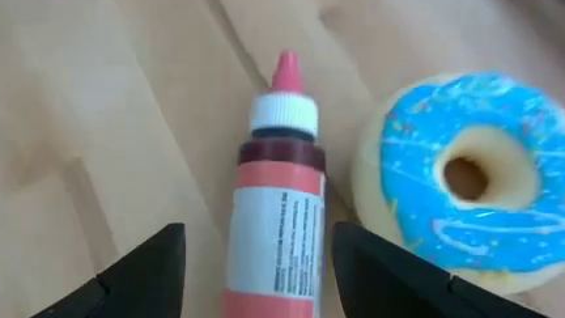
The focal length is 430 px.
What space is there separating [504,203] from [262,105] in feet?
0.297

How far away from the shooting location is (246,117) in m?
0.194

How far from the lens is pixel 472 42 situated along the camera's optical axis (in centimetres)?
20.1

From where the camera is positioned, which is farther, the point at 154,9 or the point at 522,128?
the point at 154,9

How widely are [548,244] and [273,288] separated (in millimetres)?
89

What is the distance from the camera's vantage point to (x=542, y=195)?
152mm

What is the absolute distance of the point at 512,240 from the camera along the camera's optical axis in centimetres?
14.7

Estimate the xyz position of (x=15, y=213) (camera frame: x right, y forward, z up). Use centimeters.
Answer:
(-12.5, 18.3, -2.6)

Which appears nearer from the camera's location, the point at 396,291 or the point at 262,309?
the point at 396,291

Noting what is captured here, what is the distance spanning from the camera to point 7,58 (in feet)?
0.693

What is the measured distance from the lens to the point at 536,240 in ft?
0.481

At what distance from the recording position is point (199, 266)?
0.571ft

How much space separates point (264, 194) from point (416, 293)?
0.271ft

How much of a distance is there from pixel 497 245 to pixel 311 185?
0.205 ft

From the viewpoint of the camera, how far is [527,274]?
0.145 meters

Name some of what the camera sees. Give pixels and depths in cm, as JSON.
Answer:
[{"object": "blue-iced donut", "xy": [480, 183], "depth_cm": 16.7}, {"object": "small red bottle", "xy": [271, 255], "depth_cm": 14.3}]

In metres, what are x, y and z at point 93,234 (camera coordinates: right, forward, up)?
(-0.084, 0.179, -0.034)

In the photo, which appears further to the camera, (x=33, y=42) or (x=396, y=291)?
(x=33, y=42)
